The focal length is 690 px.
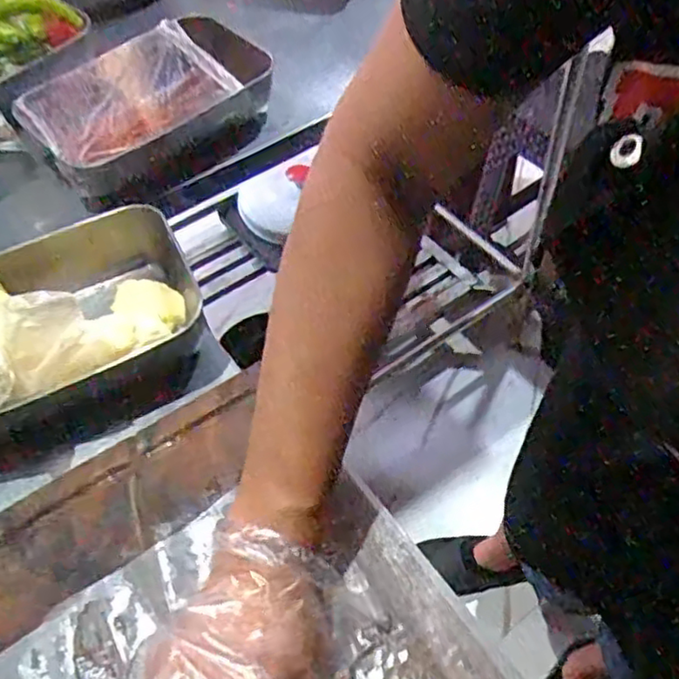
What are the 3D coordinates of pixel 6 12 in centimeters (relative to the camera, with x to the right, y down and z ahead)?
(-35.9, -35.2, 78.1)

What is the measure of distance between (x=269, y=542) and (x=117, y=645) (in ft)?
0.361

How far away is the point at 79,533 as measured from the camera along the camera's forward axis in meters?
0.417

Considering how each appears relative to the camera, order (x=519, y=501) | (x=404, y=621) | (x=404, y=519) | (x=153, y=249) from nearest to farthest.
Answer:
(x=404, y=621) < (x=153, y=249) < (x=519, y=501) < (x=404, y=519)

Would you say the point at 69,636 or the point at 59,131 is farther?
the point at 59,131

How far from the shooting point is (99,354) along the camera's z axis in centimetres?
49.6

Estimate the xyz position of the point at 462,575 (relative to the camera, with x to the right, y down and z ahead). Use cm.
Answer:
(21.6, 41.5, 117.2)

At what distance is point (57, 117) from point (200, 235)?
2.532ft

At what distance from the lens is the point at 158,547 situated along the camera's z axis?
0.405 meters

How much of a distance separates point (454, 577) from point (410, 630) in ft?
2.851

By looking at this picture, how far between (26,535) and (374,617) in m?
0.222

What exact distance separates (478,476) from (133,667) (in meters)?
1.047

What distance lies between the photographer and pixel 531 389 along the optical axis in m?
1.425

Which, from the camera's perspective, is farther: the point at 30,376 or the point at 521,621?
the point at 521,621

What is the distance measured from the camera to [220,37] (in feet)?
2.444

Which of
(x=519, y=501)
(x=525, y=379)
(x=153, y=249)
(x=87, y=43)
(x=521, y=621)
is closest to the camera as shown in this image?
(x=153, y=249)

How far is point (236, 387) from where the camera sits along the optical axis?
0.471 metres

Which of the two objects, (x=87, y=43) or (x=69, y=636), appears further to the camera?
(x=87, y=43)

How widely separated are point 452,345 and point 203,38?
0.865 m

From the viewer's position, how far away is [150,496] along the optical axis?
430 millimetres

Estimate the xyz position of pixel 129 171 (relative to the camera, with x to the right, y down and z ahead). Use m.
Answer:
(-0.191, -0.152, 0.644)

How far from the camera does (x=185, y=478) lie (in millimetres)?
434

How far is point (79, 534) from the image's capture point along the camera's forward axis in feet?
1.367
